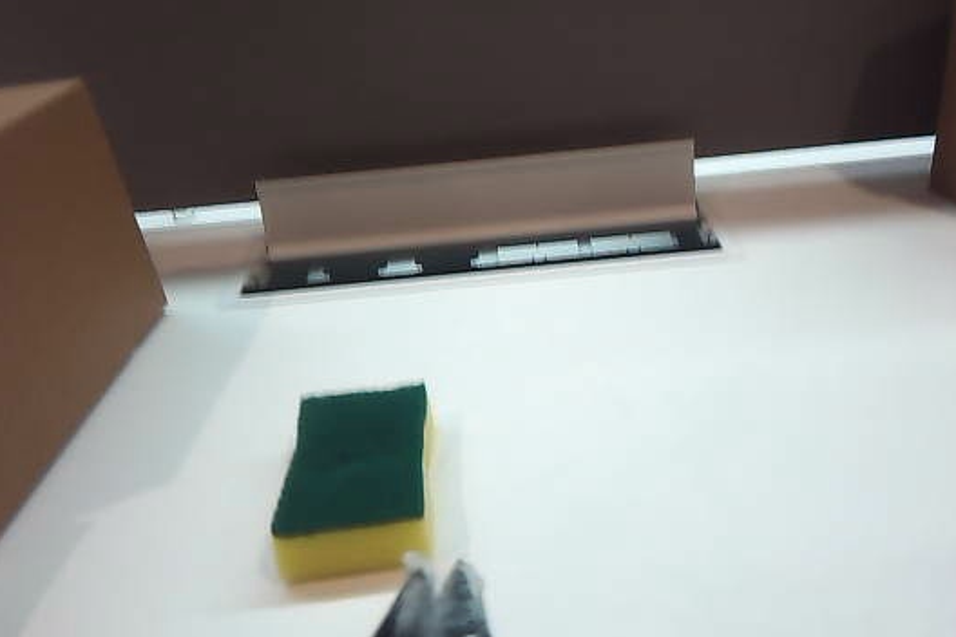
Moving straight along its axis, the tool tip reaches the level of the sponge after 7.7 inches.
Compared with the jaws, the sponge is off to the left.
